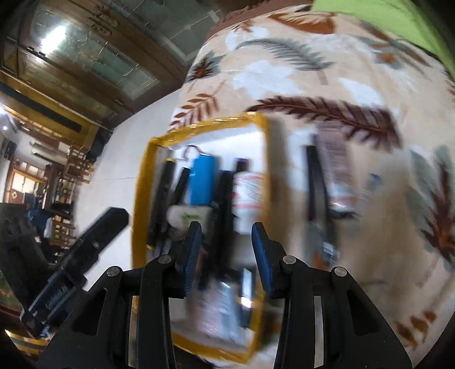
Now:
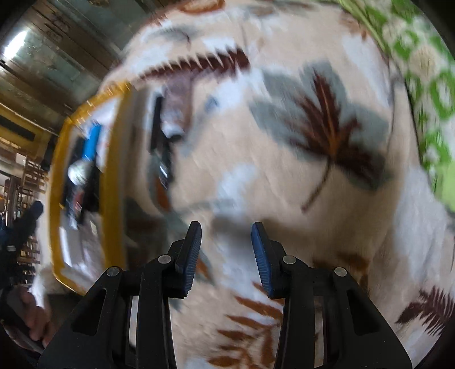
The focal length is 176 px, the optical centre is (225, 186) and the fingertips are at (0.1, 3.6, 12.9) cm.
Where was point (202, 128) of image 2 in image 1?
[370, 208]
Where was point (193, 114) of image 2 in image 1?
[357, 186]
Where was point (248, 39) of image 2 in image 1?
[388, 96]
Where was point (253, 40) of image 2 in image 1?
[396, 101]
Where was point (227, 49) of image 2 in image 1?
[375, 105]
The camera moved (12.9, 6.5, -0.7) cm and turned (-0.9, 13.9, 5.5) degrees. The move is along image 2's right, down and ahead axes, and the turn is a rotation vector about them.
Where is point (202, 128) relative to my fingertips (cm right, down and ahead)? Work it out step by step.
Same point in image 1: (370, 208)
Lens distortion: too large to triangulate
Depth by eye ≈ 16.7 cm
Right of the camera ≈ -2.3 cm
Down from the camera ≈ -5.7 cm
Offset = (right, down, depth) - fingertips = (-2.3, -5.7, 16.7) - (0.1, 3.6, 12.9) = (-2.4, -9.3, 3.8) cm
If I closed now, would that point be between the fingertips? no
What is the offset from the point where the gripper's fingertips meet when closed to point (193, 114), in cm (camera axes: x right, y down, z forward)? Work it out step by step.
Same point in image 1: (357, 186)
Lens distortion: too large to triangulate
Depth by eye ≈ 17.6 cm
Right of the camera ≈ -3.5 cm
Down from the camera ≈ -7.7 cm
Offset = (right, down, depth) - fingertips = (-3.5, -7.7, 17.6) - (0.1, 3.6, 12.9) = (-3.6, -11.3, 4.7) cm
If I closed now, would that point be between the fingertips? no
